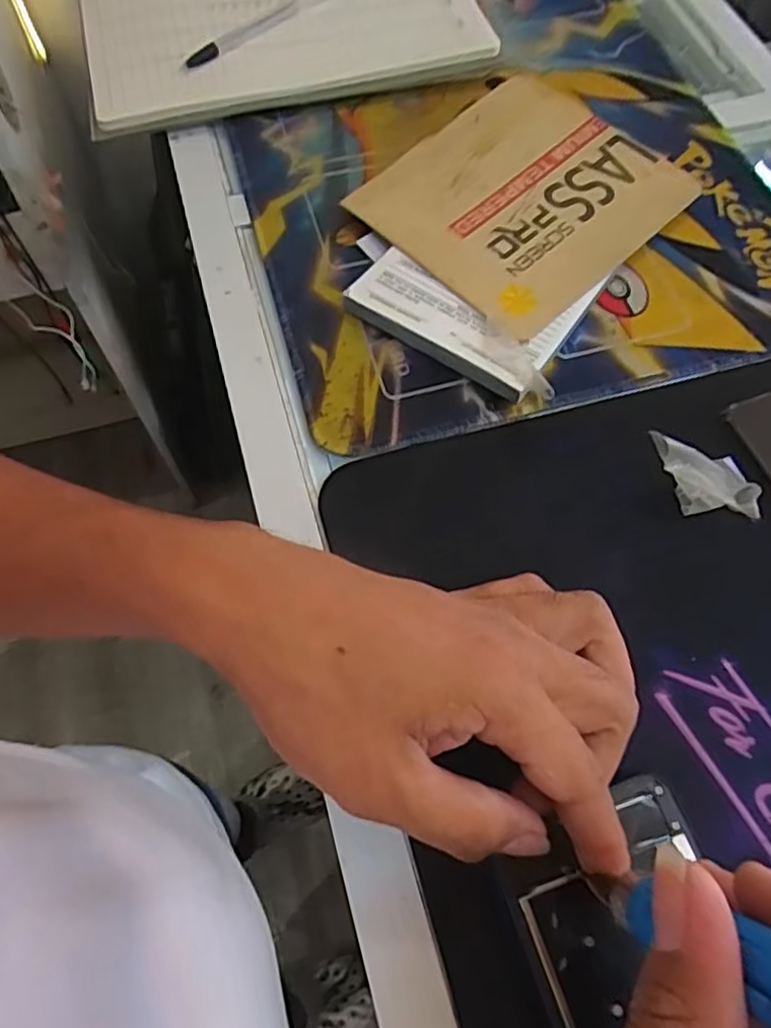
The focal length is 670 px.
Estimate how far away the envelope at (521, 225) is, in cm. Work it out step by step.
Endpoints: (342, 204), (699, 184)
Physical size ≈ 20.5 cm
Size in the image = √((699 − 342)² + (204 − 184)²) = 358 px
Distance = focal length × physical size ÷ size in the image = 670 × 20.5 ÷ 358 = 38.4 cm
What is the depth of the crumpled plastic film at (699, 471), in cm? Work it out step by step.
Endpoints: (650, 432), (759, 519)
Physical size ≈ 6.3 cm
Size in the image = √((759 − 650)² + (519 − 432)²) = 139 px
Distance = focal length × physical size ÷ size in the image = 670 × 6.3 ÷ 139 = 30.4 cm
